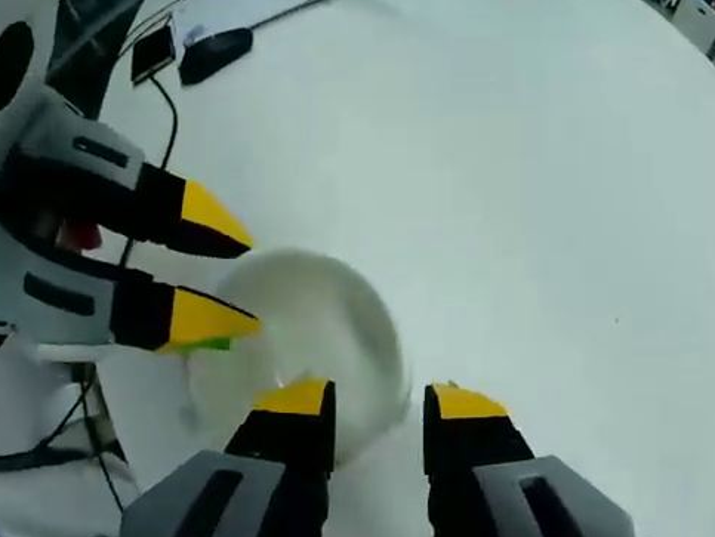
Where along the depth axis is the surface at (603, 19), counting from the camera?
10 inches
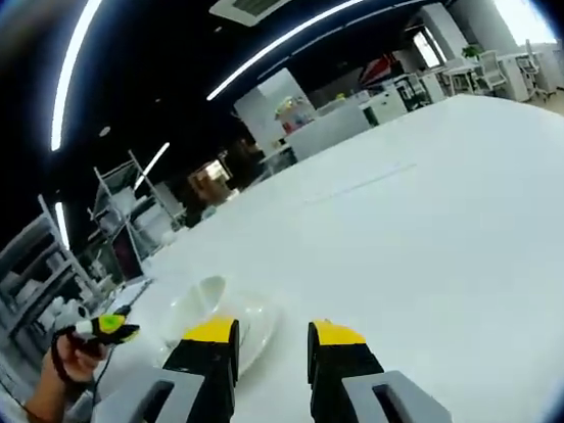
Where along the depth axis is the surface at (392, 156), counting from the camera?
18 inches
